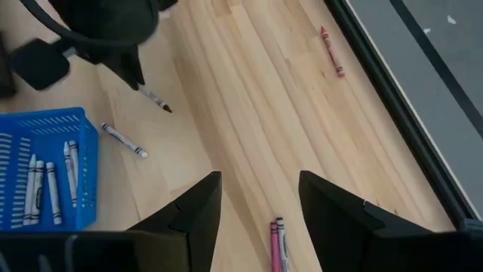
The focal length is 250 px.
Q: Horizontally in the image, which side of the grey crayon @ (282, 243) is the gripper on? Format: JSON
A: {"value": "left"}
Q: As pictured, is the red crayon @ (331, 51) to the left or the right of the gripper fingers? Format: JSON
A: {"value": "right"}
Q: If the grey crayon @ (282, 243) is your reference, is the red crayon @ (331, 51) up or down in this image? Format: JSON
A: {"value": "up"}
